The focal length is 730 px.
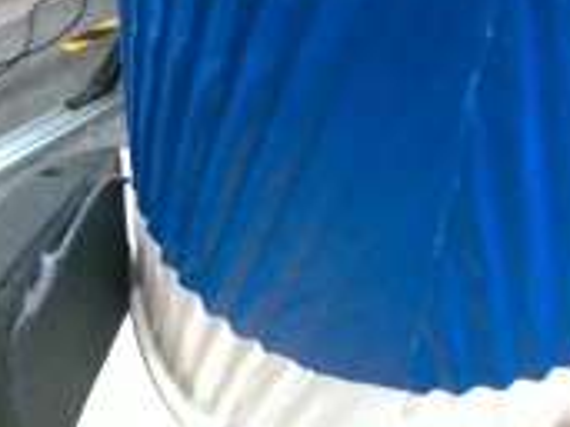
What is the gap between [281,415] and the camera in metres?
0.076

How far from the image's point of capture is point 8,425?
2.80 inches

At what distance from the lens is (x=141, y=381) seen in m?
0.458

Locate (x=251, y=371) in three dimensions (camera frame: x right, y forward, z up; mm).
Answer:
(-3, 75, -16)

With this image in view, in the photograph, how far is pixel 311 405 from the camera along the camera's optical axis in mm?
74

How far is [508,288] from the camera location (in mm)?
65

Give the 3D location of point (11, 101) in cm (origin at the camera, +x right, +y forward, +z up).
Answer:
(-61.5, 163.8, 25.4)

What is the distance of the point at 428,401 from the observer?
0.073m

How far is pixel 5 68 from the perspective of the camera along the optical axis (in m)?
1.721

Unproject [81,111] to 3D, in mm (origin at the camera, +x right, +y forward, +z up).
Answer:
(-455, 1630, 231)

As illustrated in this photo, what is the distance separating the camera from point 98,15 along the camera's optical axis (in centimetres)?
194.1

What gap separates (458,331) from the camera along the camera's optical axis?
0.222ft
